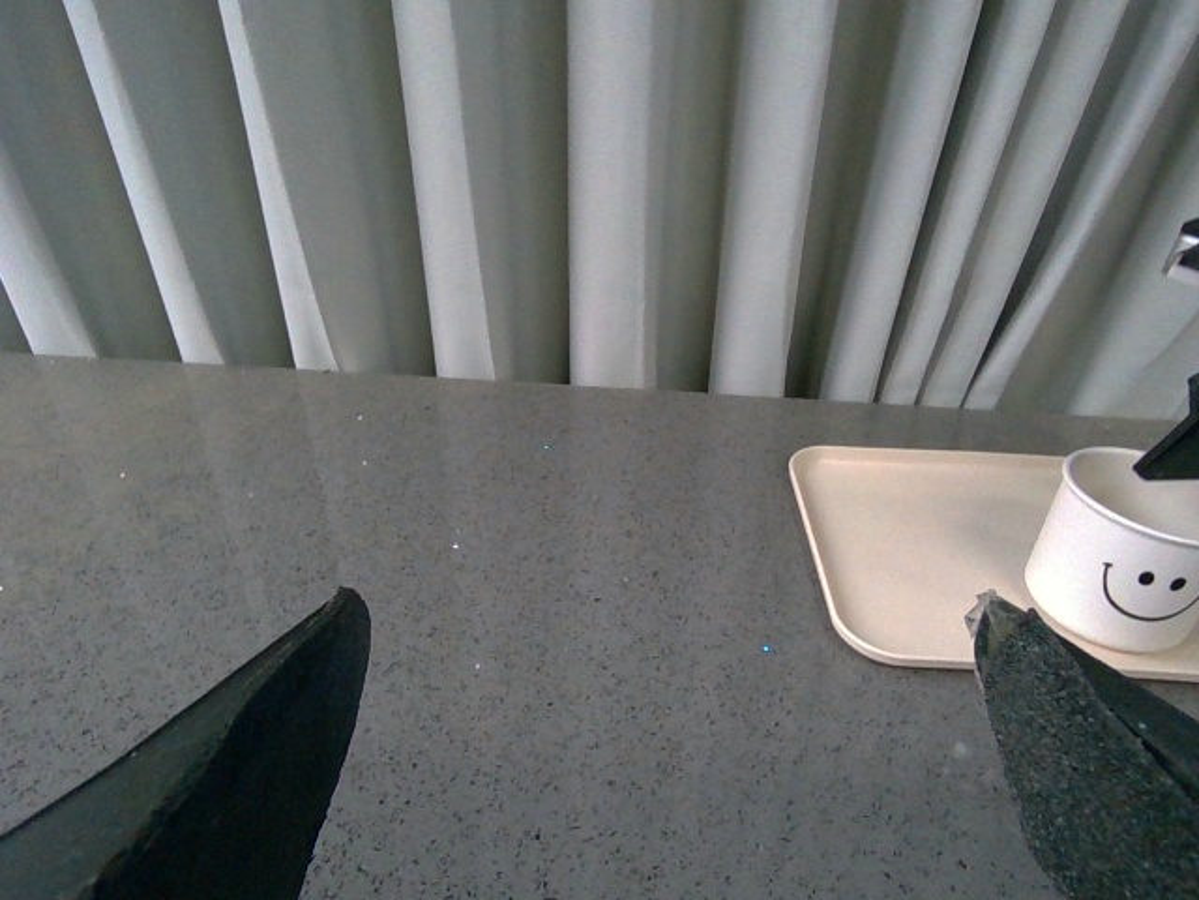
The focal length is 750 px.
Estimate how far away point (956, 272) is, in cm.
60.0
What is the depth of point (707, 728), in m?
0.369
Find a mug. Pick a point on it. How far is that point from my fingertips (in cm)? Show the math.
Where the fingertips would meet: at (662, 617), depth ≈ 10.2 cm
Mug: at (1119, 570), depth ≈ 38.0 cm
Forward = object depth − fingertip depth = 38.0 − 10.2 = 27.8 cm
Right of the fingertips ≈ 25.9 cm
Down from the fingertips ≈ 3.5 cm
Straight-line distance = √(forward² + right² + down²) = √(27.8² + 25.9² + 3.5²) = 38.2 cm
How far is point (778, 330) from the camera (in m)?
0.653
